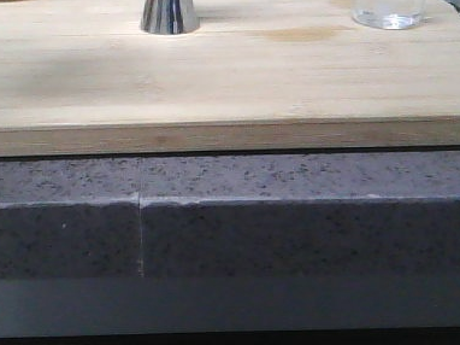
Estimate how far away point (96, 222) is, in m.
0.247
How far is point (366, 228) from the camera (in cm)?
24.8
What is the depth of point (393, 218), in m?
0.246
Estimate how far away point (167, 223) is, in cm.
24.6
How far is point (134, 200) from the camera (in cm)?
24.5
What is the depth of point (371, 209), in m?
0.245
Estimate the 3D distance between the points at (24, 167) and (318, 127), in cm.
13.4
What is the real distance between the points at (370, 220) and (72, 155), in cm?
13.2
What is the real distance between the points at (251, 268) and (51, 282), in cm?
9.7
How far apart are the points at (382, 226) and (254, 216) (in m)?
0.054
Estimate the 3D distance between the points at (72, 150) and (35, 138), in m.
0.017
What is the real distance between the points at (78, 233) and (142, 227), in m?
0.027
